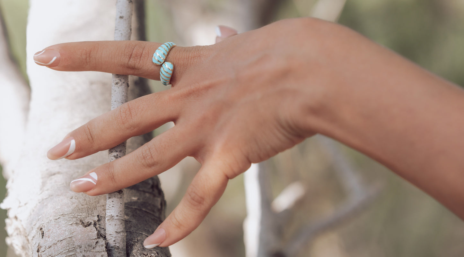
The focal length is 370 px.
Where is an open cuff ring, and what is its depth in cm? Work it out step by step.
Location: (164, 64)
Opposite edges: (163, 43), (165, 85)
Apparent size = √((165 − 163)² + (85 − 43)²) = 42 px
Actual size ≈ 2.1 cm
Distance from the camera = focal length × actual size / apparent size = 370 × 2.1 / 42 = 18.5 cm
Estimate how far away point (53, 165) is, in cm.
19.7
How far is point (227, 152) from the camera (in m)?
0.167
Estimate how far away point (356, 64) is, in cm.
14.3
